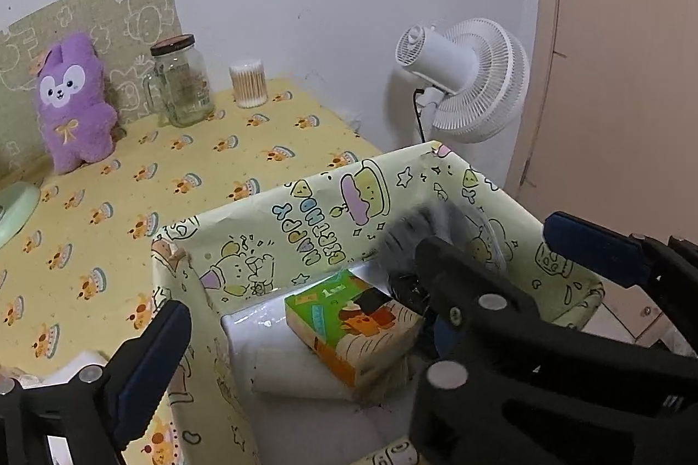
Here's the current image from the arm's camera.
Seen by the camera, which item is not farther left, the white floor fan at <472, 81> or the purple plush toy at <72, 102>?
the white floor fan
Suppose two grippers wait at opposite side edges of the image. Which one, right or left, has the longer reach to the white floor fan at <472, 81>?
left
